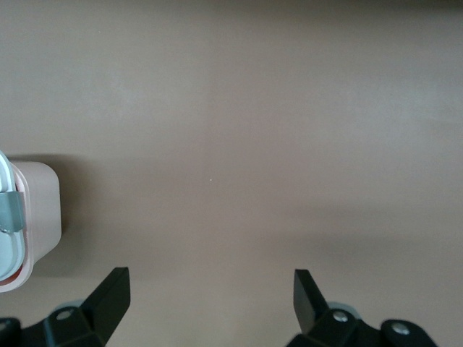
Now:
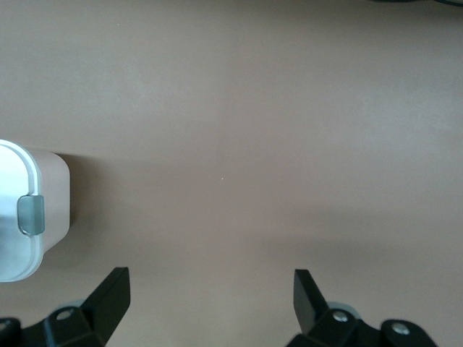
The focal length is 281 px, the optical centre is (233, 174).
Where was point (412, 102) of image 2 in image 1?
[396, 94]
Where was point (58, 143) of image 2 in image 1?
[47, 152]
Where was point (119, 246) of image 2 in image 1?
[112, 250]
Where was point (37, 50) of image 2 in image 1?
[20, 61]
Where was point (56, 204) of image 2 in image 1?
[46, 212]
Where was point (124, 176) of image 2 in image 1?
[114, 181]
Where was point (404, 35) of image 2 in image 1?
[385, 27]
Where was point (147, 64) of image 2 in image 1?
[130, 69]
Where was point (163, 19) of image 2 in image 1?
[143, 24]
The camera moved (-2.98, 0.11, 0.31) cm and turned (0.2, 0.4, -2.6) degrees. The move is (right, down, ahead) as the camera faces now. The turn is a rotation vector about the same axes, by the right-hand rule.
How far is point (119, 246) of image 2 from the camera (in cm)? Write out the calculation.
Match in image 1: (112, 250)
Lens distortion: small
Without the rotation = (112, 250) rotated by (-0.2, -0.4, 2.6) degrees = (106, 246)
Disparity in x = 106 - 119 = -13 px
Pixels from centre = 106 - 233 = -127 px
Depth = (focal length × move right - pixels from centre × move ahead) / disparity = (281 × (-2.98) - (-127) × 0.31) / (-13) = (-837.38 - (-39.37)) / (-13) = -798.01 / (-13) = 61.4 cm
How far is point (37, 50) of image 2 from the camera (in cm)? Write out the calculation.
Match in image 1: (20, 61)
Lens distortion: small
Without the rotation = (20, 61) rotated by (-0.2, -0.4, 2.6) degrees = (23, 52)
Disparity in x = 23 - 37 = -14 px
Pixels from centre = 23 - 233 = -210 px
Depth = (focal length × move right - pixels from centre × move ahead) / disparity = (281 × (-2.98) - (-210) × 0.31) / (-14) = (-837.38 - (-65.1)) / (-14) = -772.28 / (-14) = 55.2 cm
